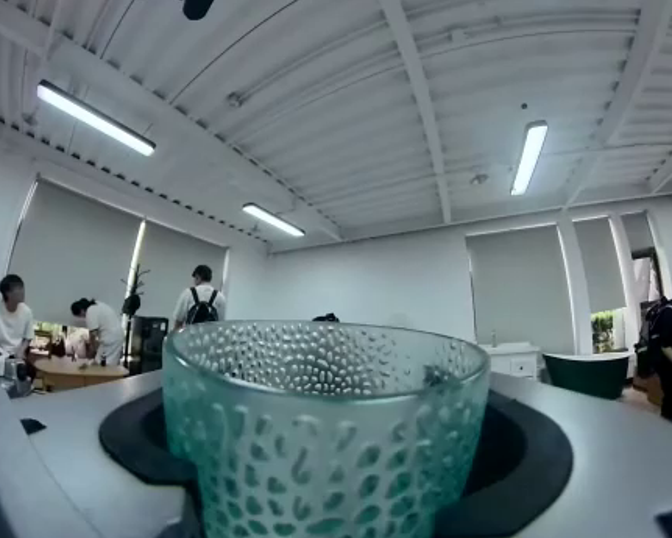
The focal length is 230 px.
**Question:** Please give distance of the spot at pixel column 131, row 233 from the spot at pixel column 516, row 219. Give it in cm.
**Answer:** 596

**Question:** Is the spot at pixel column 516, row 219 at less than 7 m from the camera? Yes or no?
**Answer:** Yes

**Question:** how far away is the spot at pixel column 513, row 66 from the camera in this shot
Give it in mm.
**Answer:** 1116

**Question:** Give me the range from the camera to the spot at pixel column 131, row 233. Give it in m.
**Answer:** 2.81

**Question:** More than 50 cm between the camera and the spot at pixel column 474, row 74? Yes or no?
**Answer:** Yes

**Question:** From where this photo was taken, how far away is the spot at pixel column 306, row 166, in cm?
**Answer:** 246

